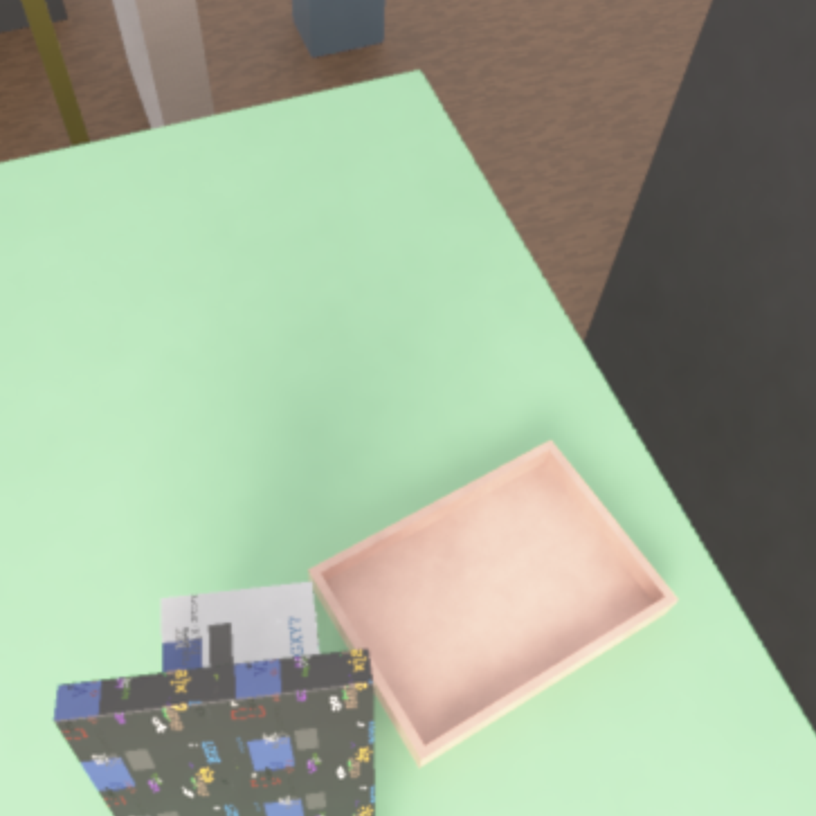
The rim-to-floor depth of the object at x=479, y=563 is 1.9 centimetres.
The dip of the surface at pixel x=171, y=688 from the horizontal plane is 12°.
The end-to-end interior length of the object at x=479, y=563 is 19.1 centimetres.
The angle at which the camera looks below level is 57°.
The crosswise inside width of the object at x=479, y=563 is 13.1 centimetres.
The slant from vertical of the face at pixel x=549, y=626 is 90°.
